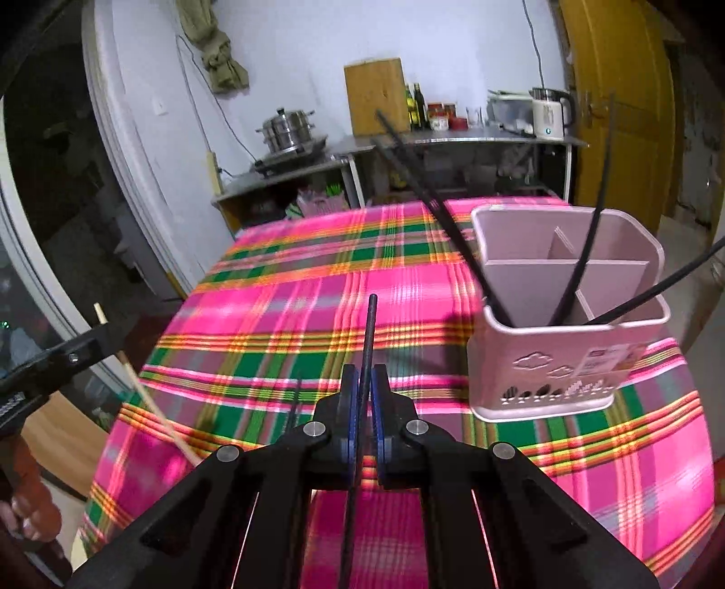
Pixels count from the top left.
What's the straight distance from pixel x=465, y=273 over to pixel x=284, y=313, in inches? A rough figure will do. It comes to 10 in.
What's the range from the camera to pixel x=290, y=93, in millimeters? About 1232 mm.
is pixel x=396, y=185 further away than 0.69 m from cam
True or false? True
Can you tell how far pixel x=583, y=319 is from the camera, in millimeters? Depth: 139 mm.
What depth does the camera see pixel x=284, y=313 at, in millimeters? 364 mm or so.
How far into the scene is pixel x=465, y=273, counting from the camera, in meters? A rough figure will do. Close to 0.34 m.
